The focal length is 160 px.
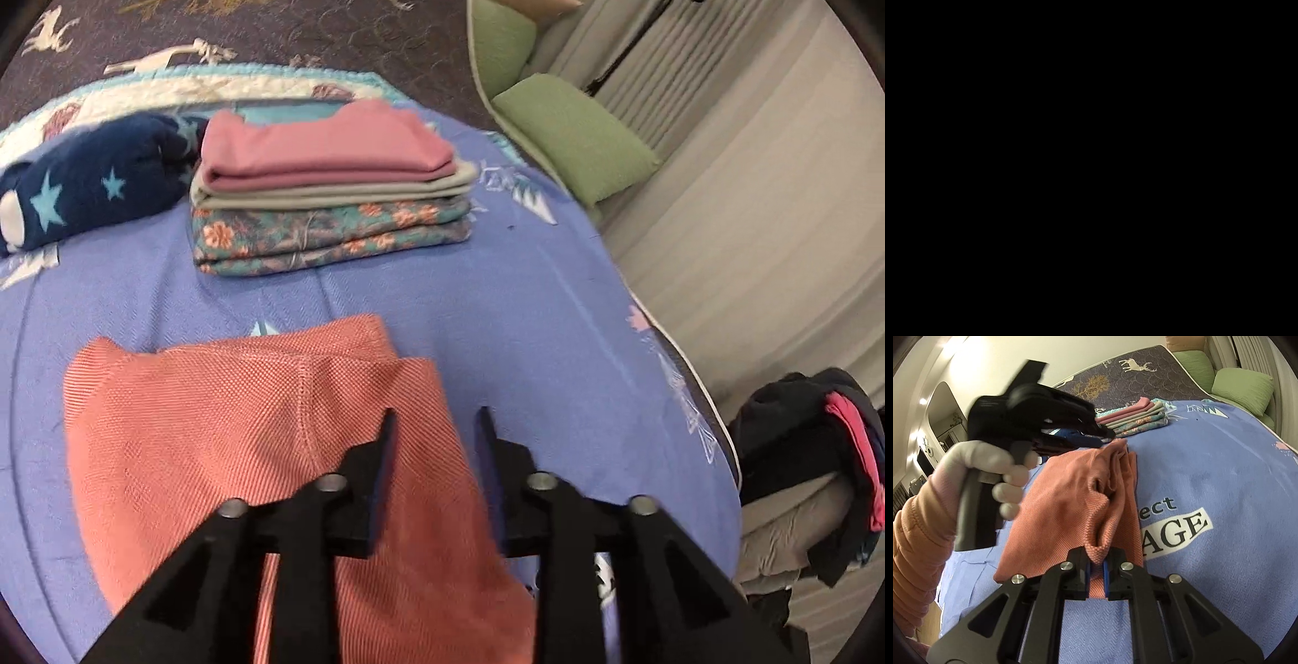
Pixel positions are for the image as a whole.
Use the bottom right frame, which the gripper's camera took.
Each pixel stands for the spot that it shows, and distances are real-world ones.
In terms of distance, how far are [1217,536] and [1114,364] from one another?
1.307 meters

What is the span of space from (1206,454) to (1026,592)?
0.266 m

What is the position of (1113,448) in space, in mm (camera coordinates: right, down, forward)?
(28, -81, 238)

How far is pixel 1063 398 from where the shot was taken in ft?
0.366

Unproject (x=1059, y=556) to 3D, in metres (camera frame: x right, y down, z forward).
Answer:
(-0.038, 0.060, 0.155)

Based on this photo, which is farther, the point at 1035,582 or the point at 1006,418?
the point at 1006,418

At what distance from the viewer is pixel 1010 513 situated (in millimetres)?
113

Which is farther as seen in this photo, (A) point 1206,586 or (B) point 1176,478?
(B) point 1176,478

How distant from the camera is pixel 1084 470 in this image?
238 millimetres

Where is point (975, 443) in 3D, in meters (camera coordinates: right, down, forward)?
(-0.095, -0.044, 0.091)

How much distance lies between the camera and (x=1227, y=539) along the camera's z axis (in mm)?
99

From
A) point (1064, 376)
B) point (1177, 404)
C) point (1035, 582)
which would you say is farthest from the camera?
point (1064, 376)

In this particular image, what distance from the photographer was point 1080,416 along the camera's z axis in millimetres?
137

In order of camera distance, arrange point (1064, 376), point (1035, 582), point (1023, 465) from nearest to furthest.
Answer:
point (1035, 582) < point (1023, 465) < point (1064, 376)

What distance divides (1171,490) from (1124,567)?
12.4cm

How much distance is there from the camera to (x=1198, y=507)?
135mm

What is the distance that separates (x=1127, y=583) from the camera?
0.072 m

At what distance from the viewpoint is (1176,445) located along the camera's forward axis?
23.7 cm

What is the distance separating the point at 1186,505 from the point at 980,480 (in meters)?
0.194

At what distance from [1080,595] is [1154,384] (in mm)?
1136

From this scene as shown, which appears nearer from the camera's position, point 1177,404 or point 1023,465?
point 1023,465

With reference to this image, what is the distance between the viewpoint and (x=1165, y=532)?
137mm

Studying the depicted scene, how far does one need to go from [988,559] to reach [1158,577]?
0.274m
